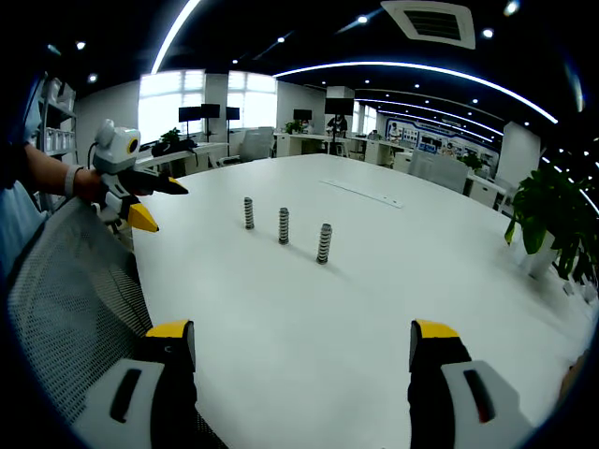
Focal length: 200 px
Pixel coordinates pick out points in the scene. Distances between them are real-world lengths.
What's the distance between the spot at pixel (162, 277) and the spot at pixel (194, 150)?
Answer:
~7.0ft
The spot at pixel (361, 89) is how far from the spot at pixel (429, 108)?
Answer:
I get 8.1ft.
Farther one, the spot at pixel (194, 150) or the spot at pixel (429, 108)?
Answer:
The spot at pixel (429, 108) is further away.
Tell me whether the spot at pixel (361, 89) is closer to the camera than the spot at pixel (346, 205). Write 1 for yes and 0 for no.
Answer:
0
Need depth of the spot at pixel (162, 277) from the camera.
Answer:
0.7ft.
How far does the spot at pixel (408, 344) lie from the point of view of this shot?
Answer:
0.5ft.
